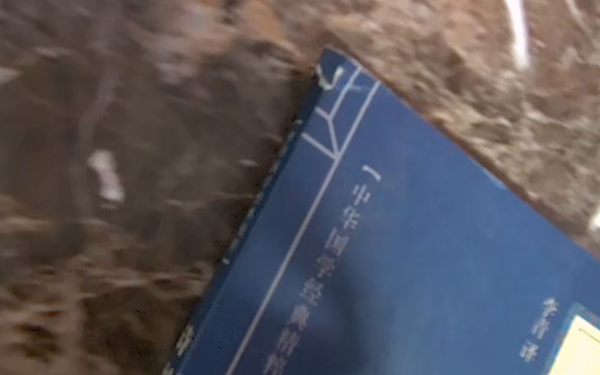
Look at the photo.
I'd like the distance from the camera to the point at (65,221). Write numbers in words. nine centimetres
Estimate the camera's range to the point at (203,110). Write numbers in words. ten centimetres
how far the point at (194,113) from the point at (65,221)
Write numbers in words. three centimetres
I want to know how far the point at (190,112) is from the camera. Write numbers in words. ten centimetres
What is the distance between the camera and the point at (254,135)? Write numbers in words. eleven centimetres
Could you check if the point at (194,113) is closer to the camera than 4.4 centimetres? no
